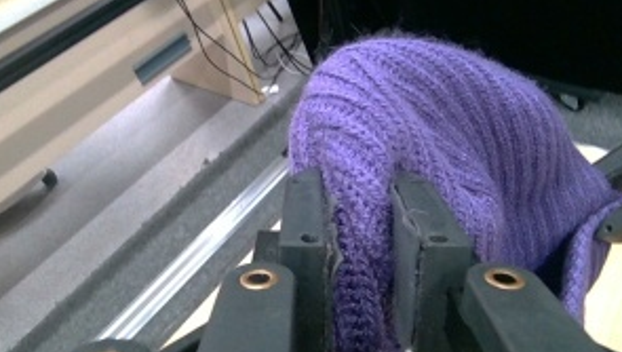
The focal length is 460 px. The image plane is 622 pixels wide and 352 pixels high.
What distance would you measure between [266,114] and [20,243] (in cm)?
94.0

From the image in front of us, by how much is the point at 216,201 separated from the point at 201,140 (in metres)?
0.32

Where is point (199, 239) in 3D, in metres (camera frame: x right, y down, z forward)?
(-0.330, 0.187, 1.348)

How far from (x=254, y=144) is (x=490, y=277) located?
5.034 ft

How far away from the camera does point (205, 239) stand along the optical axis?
1342mm

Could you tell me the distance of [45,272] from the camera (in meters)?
1.39

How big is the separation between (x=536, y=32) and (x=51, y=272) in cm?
157.2

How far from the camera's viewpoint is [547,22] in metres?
1.21

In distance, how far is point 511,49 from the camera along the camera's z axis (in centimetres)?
135.3

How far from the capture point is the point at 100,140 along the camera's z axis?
181.4 cm

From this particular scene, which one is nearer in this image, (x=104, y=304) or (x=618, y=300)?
(x=618, y=300)

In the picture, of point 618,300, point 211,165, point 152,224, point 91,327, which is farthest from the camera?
point 211,165

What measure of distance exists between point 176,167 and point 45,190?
52.4 cm

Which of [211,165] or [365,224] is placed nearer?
[365,224]

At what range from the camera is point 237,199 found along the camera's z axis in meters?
1.43

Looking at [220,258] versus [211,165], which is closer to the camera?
[220,258]

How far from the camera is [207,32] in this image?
4.894 ft

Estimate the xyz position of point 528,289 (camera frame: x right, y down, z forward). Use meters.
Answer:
(0.032, 0.017, 0.067)

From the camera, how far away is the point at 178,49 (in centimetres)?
142.3

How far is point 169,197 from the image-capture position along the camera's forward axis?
4.906 ft

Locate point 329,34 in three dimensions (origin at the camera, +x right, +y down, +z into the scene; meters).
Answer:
(0.060, -0.449, 1.461)

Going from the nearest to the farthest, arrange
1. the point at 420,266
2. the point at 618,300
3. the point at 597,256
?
the point at 420,266
the point at 597,256
the point at 618,300

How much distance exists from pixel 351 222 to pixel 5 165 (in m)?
1.33
